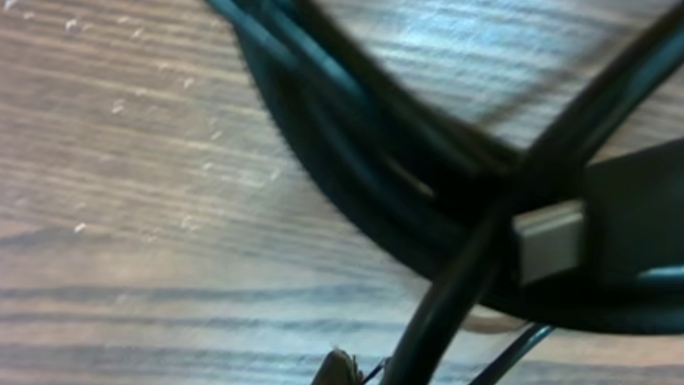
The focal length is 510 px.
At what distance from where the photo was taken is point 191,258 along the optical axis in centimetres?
16.8

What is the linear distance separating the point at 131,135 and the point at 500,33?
0.119 meters

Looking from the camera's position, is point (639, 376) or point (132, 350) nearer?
point (639, 376)

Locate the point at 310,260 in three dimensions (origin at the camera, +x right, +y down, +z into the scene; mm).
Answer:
(-10, 22, 162)

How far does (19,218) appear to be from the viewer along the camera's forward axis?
17.5cm

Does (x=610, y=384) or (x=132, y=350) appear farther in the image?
(x=132, y=350)

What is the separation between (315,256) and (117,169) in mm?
70

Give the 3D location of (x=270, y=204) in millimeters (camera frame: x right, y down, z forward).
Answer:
(-22, 4, 162)

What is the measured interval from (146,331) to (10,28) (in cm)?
10.6

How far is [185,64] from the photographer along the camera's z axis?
0.524ft

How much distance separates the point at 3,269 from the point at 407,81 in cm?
15.0

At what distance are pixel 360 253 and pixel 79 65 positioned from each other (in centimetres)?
10.7

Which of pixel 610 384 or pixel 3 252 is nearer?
pixel 610 384

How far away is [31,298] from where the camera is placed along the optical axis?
0.586 feet

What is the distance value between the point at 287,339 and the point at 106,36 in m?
0.112

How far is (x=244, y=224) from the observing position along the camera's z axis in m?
0.164

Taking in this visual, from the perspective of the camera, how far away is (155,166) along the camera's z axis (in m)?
0.166

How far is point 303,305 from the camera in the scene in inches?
6.49

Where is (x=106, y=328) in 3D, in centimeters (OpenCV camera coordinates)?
(-8.0, 4.6, 17.6)

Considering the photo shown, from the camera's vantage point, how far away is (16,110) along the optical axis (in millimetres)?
170

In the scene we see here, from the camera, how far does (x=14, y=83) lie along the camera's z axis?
0.169 metres
